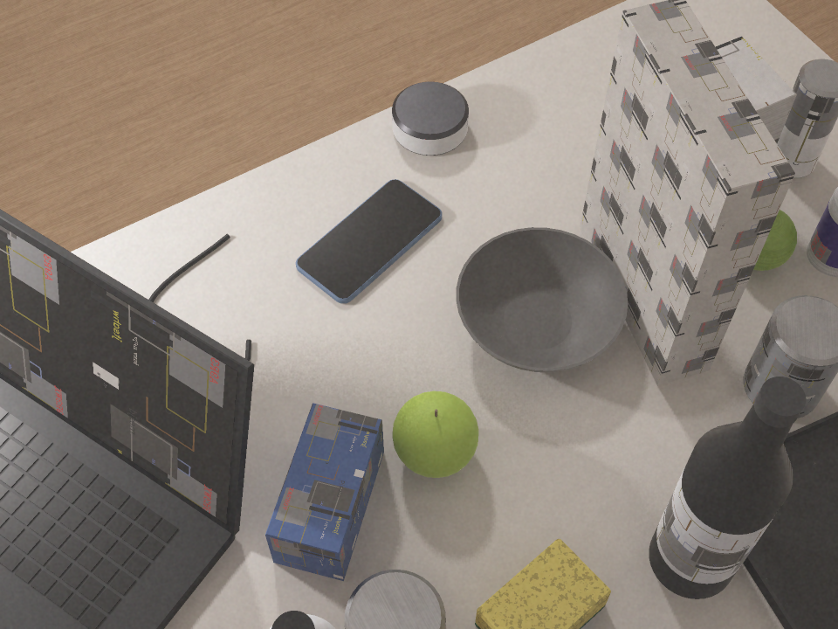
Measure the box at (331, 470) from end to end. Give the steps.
Real span ≈ 14.2 cm
Endpoints: (300, 569), (350, 412)
Apparent span = √((350 - 300)² + (569 - 412)²) = 165 px
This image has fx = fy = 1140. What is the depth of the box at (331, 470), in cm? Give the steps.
Depth = focal length × real span / apparent span = 1140 × 14.2 / 165 = 98.1 cm
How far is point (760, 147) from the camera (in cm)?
87.5
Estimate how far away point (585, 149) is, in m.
1.268
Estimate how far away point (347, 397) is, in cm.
110.0
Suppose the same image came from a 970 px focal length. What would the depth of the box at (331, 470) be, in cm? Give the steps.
Depth = focal length × real span / apparent span = 970 × 14.2 / 165 = 83.5 cm
